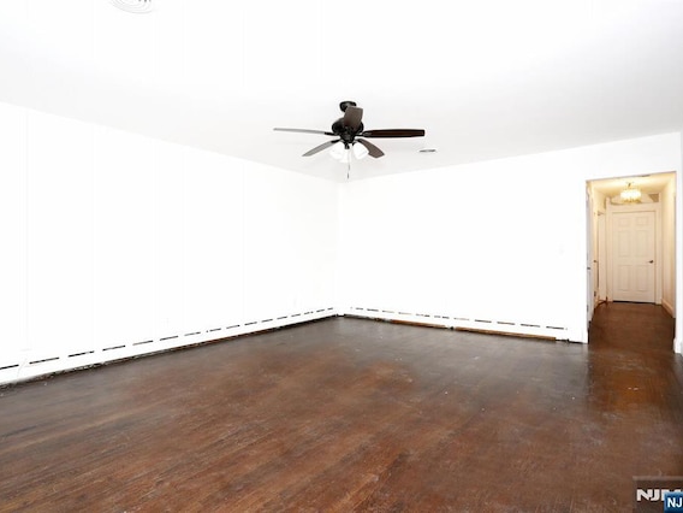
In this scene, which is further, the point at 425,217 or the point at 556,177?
the point at 425,217

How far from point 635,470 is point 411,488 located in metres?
1.29

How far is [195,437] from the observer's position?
8.41 feet

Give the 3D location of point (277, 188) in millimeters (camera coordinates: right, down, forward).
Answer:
(-1084, -1135, 6356)

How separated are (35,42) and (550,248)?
601 cm

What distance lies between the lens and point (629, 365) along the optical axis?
426 cm

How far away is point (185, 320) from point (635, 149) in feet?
20.2

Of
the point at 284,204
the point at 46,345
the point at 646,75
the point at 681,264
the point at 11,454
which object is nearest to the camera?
the point at 11,454

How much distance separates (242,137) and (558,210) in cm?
440

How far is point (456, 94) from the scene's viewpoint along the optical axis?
347cm

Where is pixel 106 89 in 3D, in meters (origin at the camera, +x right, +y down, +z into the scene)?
(-2.06, -1.45, 3.25)

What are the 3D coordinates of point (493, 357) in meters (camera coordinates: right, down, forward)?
(1.80, 1.19, 4.64)

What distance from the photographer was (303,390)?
136 inches

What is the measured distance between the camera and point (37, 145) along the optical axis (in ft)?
12.2

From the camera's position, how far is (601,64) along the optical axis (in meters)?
2.97

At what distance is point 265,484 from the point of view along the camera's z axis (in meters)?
2.05

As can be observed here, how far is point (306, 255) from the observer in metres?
6.92

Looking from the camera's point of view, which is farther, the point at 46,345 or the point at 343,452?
the point at 46,345

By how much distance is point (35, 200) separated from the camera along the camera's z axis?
3702mm

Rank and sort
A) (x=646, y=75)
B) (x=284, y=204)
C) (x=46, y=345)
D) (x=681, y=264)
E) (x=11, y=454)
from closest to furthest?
(x=11, y=454) → (x=646, y=75) → (x=46, y=345) → (x=681, y=264) → (x=284, y=204)

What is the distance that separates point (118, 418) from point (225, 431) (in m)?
0.91

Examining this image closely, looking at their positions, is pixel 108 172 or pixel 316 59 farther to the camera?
pixel 108 172

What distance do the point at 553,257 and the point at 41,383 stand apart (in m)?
6.32
